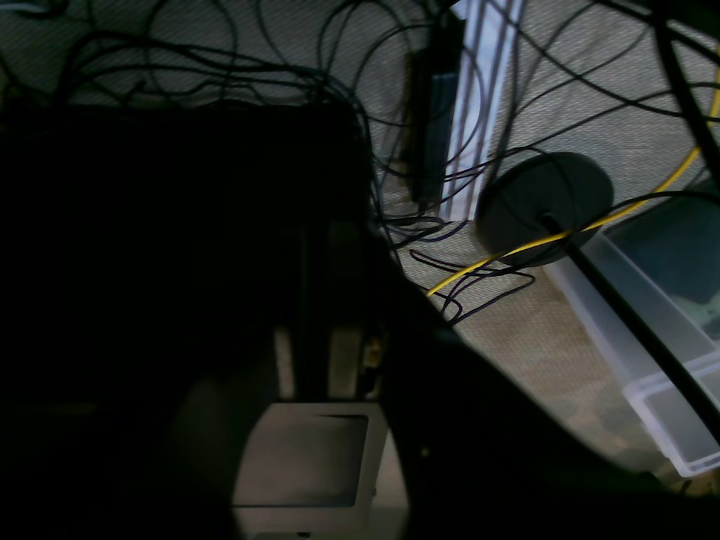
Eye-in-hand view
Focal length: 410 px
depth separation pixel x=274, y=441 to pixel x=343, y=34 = 24.4 centimeters.
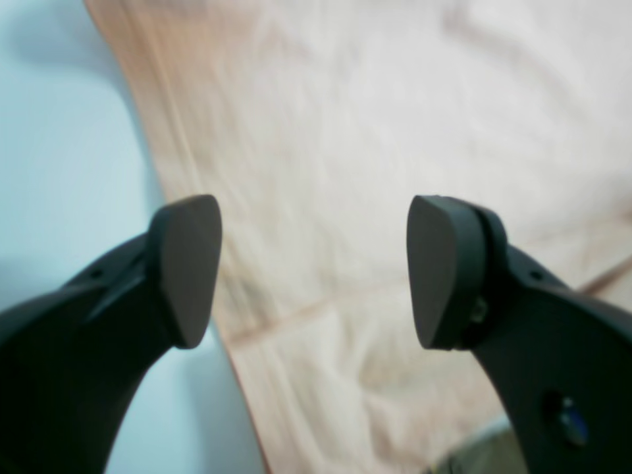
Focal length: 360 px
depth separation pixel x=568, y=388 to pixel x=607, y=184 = 17.3 centimeters.
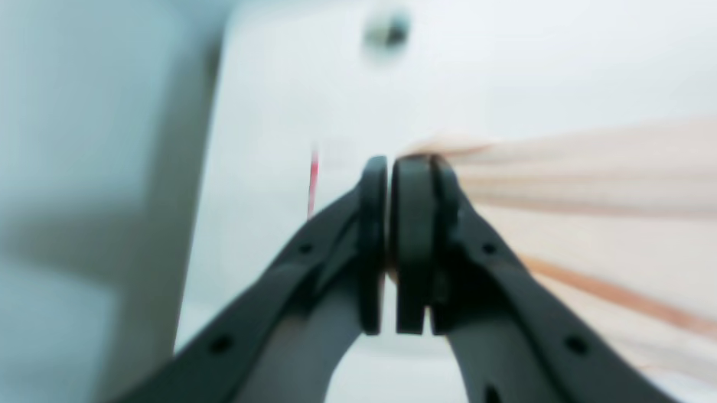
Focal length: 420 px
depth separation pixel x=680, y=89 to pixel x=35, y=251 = 13.4 centimeters.
